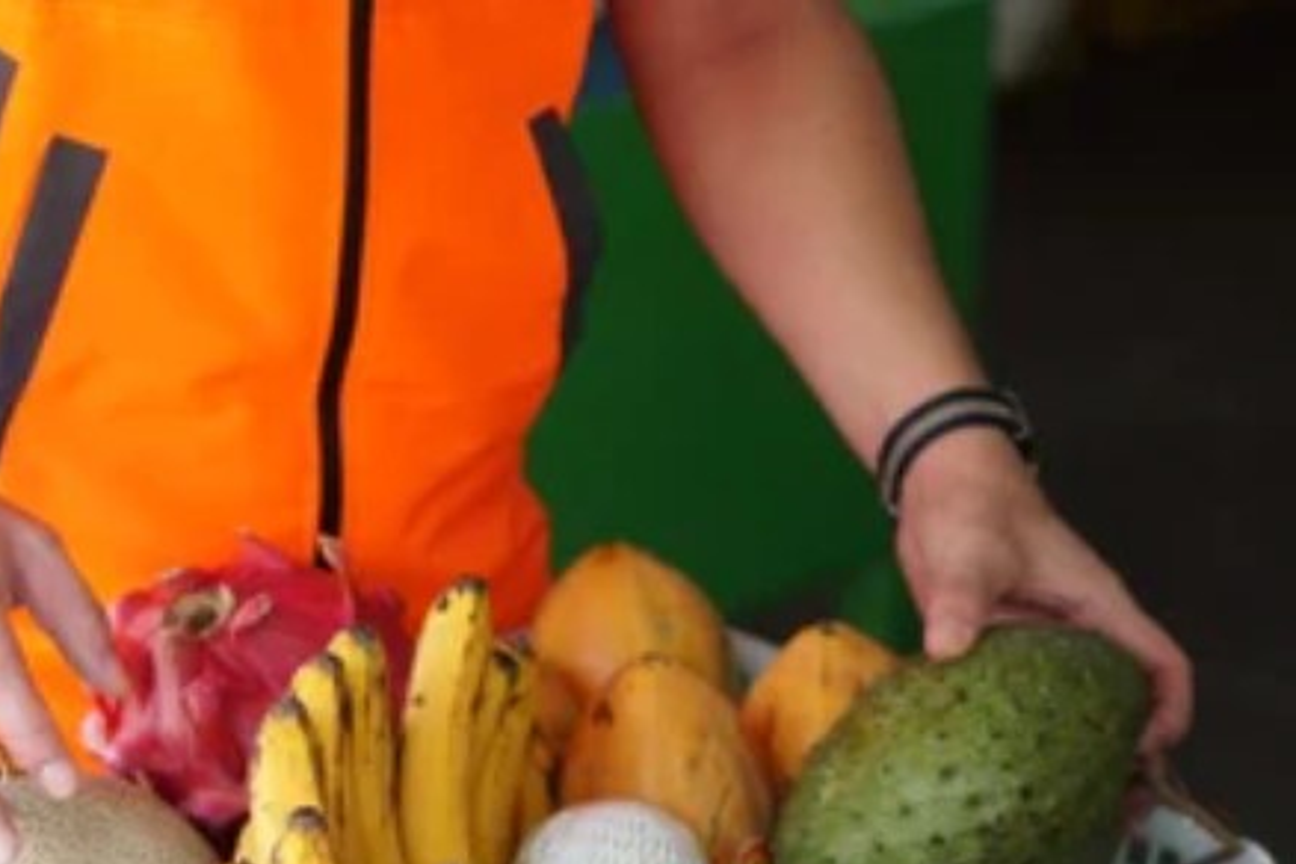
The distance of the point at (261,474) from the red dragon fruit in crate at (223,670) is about 16 centimeters.
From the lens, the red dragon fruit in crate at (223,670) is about 193 centimeters away.
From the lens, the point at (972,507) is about 212 centimeters away.
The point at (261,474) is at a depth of 206 centimeters.
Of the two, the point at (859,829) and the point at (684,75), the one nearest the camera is the point at (859,829).
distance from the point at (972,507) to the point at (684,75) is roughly 28 centimeters
